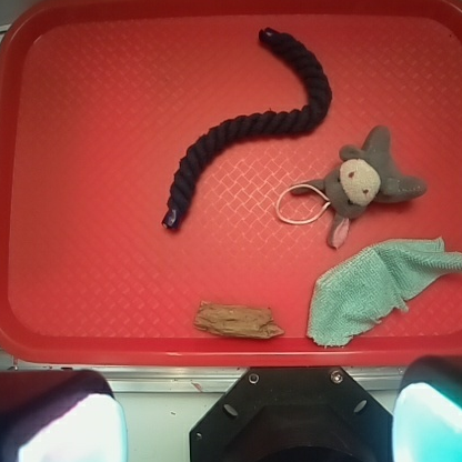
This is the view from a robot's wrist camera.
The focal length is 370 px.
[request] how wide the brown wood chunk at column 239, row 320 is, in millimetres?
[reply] 24 millimetres
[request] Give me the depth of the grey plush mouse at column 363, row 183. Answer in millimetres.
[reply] 246 millimetres
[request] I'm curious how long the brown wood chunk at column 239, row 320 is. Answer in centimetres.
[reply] 6.1 centimetres
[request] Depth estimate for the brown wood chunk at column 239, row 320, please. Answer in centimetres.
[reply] 27.0 centimetres
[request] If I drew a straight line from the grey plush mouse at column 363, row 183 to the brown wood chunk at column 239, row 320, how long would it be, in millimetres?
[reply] 130 millimetres
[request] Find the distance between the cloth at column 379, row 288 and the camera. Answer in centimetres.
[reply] 26.1 centimetres
